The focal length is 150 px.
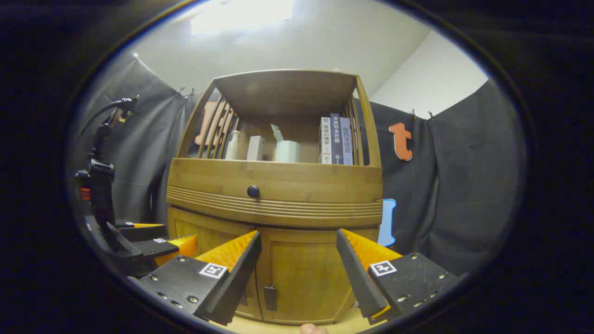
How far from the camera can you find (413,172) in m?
0.84

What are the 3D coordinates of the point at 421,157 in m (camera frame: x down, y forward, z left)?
(-0.108, 0.842, -0.934)

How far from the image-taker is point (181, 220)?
0.28 metres

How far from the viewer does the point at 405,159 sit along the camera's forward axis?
878 mm

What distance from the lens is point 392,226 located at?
773mm

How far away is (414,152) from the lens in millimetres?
875

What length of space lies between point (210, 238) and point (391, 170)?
1053mm

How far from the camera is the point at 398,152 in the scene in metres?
0.91

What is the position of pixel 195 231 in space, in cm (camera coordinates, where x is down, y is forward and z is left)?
(17.2, 27.8, 25.4)

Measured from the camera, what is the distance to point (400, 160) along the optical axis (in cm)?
88.8

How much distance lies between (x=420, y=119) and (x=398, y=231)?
1.04 metres

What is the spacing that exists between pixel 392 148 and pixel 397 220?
571 millimetres

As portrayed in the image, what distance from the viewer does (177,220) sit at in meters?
0.27

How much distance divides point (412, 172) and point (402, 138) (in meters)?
0.31

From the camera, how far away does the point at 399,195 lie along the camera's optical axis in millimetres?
822

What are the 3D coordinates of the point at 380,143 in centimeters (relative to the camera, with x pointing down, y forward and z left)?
(-22.5, 94.8, -59.9)
